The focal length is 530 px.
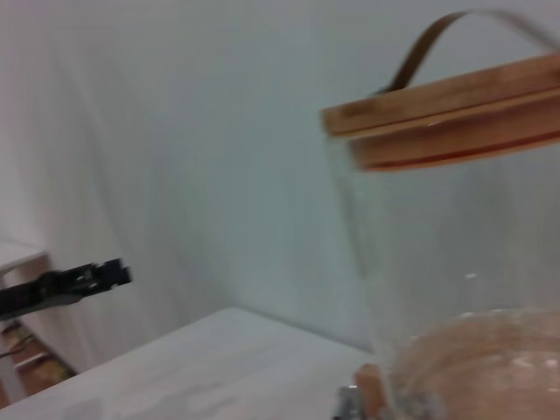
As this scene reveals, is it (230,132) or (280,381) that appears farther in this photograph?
(230,132)

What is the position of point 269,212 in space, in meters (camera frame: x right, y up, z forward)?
(-0.024, -0.001, 0.784)

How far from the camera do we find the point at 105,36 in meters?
0.99

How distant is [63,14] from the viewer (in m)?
1.10

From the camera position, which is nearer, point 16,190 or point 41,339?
point 16,190

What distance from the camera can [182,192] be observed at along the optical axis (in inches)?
37.79

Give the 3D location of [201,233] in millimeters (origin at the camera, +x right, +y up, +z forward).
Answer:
(-152, -39, 955)

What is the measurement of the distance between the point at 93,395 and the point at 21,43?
3.161 feet

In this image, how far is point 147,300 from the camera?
1.24m

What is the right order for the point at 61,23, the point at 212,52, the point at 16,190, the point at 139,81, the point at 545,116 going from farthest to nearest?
the point at 16,190 > the point at 61,23 > the point at 139,81 > the point at 212,52 > the point at 545,116

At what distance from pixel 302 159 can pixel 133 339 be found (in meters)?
0.92

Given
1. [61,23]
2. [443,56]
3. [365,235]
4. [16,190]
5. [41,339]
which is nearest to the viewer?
[443,56]

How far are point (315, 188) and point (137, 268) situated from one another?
67.4 centimetres

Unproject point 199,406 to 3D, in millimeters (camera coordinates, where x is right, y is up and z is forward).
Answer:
(-107, -242, 661)

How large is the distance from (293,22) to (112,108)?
56.2 cm

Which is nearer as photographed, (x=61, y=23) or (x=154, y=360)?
(x=154, y=360)

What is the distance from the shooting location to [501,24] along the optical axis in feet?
1.35

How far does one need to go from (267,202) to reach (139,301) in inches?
25.14

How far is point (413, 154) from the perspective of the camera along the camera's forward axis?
9.88 inches

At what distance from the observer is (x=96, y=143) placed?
1.18 metres

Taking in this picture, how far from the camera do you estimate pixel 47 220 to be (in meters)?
1.63

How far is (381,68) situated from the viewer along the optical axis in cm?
56.2

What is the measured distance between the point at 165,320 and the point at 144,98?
0.51 m
